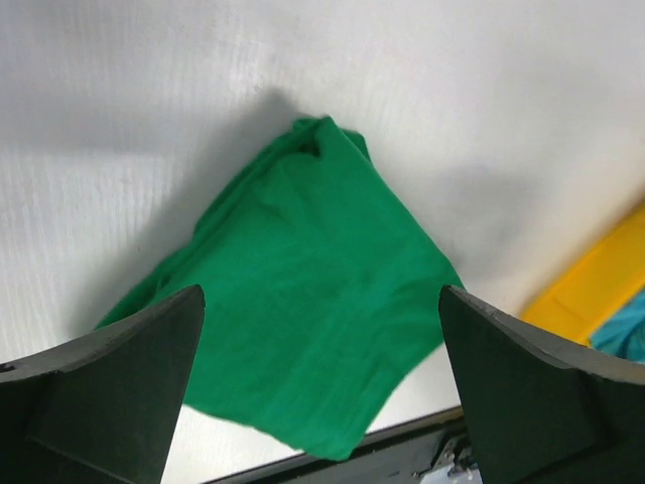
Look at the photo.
The green cloth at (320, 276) is at a depth of 243 mm.
The approach depth from the fingertips to the yellow bin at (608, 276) is about 145 mm.
The left/right displacement of the yellow bin relative to the tool tip is 307 mm right.
